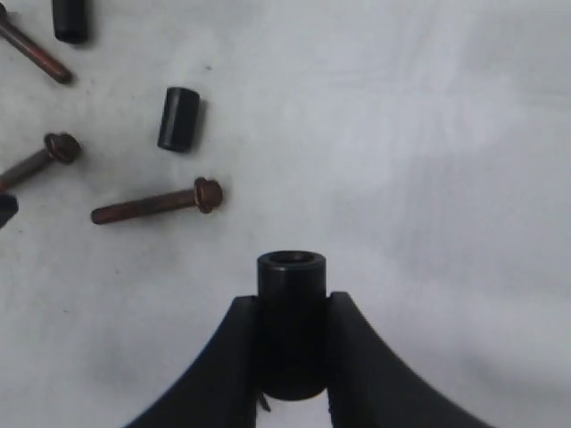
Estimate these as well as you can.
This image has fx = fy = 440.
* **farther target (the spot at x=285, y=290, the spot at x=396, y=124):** the spot at x=396, y=124
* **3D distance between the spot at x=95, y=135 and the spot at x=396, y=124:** 6.6in
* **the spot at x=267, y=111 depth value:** 9.4in
